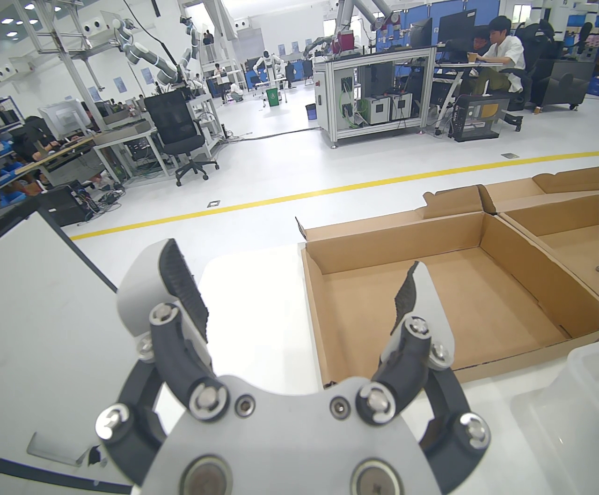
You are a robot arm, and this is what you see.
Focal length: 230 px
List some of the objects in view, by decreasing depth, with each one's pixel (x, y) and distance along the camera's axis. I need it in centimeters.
green bin: [272, 93], 527.7 cm
blue bin: [310, 108], 398.1 cm
computer monitor: [104, 110], 343.0 cm
computer monitor: [64, 118], 284.7 cm
black office chair: [179, 134], 281.3 cm
black computer tower: [62, 203], 252.4 cm
computer monitor: [420, 32], 249.5 cm
black computer tower: [473, 117], 239.4 cm
computer monitor: [460, 25], 208.3 cm
open cardboard box: [509, 304], 29.6 cm

